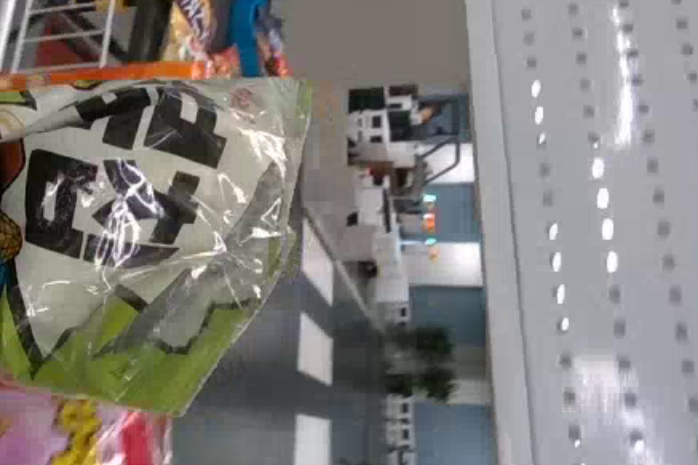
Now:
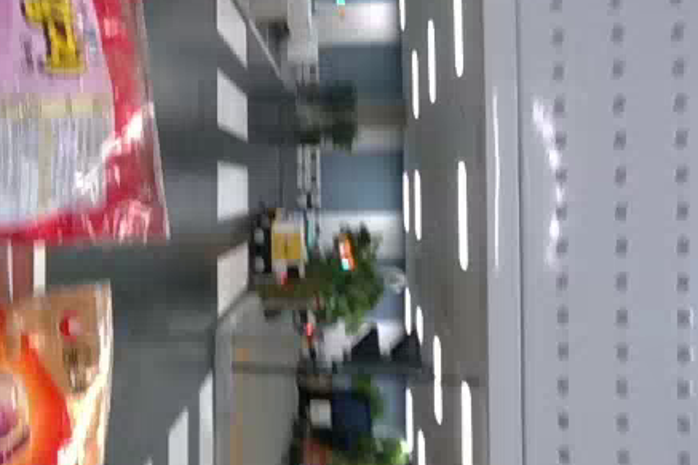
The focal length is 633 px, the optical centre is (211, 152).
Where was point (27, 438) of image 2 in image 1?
out of view
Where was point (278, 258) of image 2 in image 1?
out of view
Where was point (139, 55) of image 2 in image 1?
out of view
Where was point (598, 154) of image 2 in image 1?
out of view
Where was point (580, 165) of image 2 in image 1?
out of view
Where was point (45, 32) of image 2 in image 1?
out of view
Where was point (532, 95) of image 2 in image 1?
out of view
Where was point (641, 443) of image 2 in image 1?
out of view
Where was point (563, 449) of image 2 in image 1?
out of view
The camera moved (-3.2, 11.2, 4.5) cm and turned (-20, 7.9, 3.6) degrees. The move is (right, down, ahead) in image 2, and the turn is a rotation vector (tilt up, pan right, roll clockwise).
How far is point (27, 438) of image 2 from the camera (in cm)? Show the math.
In image 1: out of view, so can't triangulate
Depth by eye ≈ 27.1 cm
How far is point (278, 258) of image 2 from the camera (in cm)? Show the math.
In image 1: out of view, so can't triangulate
Depth by eye ≈ 684.6 cm
